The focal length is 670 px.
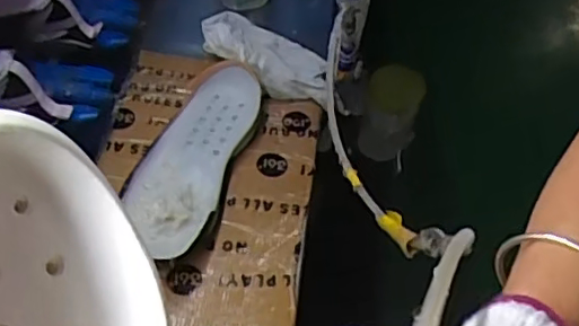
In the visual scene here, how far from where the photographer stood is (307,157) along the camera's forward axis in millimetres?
745

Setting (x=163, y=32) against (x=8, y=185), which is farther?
(x=163, y=32)

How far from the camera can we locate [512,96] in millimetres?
1318

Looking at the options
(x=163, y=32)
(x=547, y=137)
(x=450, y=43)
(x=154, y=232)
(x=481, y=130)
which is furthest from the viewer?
(x=547, y=137)

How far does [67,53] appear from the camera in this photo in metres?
0.815

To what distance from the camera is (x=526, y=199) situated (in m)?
1.382

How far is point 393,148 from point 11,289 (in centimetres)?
77.5

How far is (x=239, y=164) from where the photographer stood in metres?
0.729

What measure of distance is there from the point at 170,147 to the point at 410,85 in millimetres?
329

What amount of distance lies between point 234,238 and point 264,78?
0.199m

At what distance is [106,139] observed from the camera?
2.389ft

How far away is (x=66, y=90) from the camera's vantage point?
0.782m

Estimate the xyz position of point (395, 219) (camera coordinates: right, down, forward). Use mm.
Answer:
(84, 45, 529)

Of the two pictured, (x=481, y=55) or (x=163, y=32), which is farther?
(x=481, y=55)

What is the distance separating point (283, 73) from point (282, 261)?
23.7 centimetres

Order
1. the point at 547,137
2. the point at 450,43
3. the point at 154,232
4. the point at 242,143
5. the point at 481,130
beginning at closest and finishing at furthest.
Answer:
the point at 154,232 < the point at 242,143 < the point at 450,43 < the point at 481,130 < the point at 547,137

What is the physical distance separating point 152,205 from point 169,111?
16.9 cm

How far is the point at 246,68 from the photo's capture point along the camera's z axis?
2.415 feet

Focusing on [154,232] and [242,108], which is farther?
[242,108]

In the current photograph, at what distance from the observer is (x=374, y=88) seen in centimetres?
84.9

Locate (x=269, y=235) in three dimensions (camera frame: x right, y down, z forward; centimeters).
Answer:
(-2.1, 7.4, 68.3)

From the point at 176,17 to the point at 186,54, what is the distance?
0.095 meters

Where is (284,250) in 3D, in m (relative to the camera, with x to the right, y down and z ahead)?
(-0.005, 0.089, 0.672)
